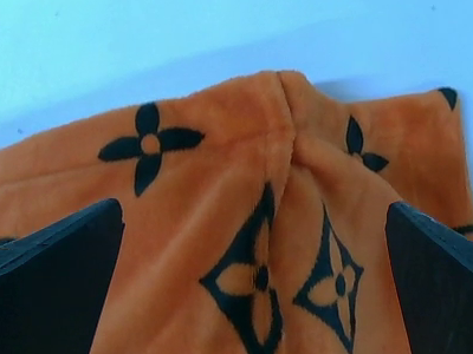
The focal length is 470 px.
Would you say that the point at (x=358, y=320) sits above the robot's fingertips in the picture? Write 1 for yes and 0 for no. 0
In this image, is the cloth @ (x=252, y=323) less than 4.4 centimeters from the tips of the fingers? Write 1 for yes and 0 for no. 0
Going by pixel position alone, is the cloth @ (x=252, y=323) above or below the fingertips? below
